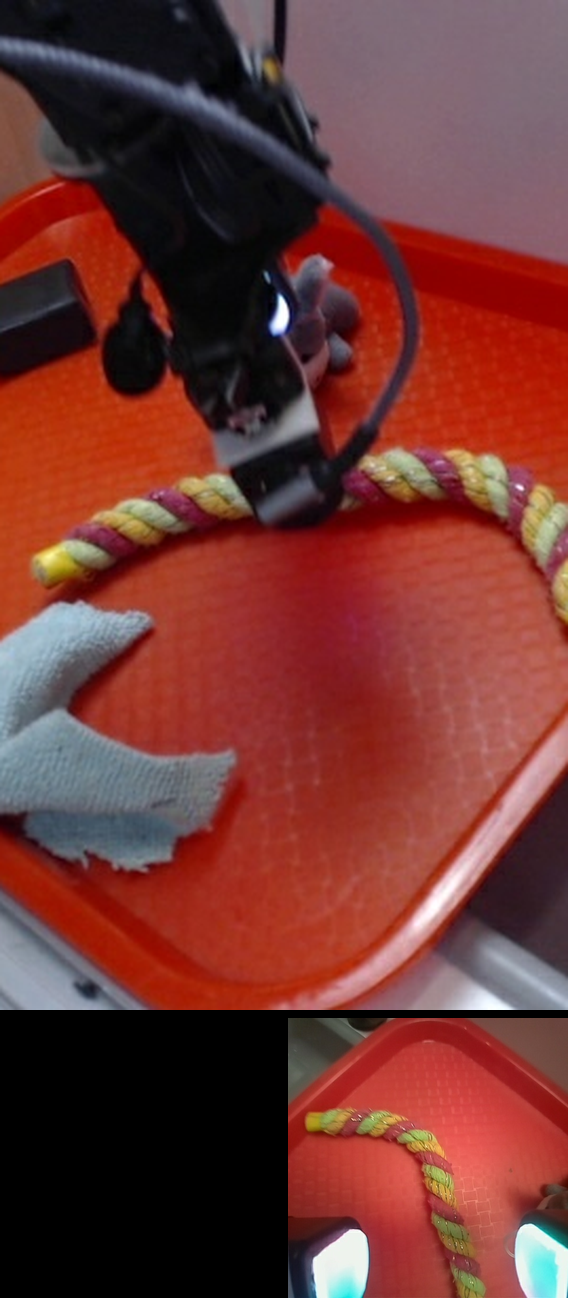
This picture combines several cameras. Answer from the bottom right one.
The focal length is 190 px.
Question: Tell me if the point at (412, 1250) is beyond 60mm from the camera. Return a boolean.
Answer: true

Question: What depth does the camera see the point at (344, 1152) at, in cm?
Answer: It's 13.5cm away.

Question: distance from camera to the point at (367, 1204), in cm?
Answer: It's 12.9cm away.

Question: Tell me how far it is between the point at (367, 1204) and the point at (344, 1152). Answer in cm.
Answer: I'd say 3.9cm.

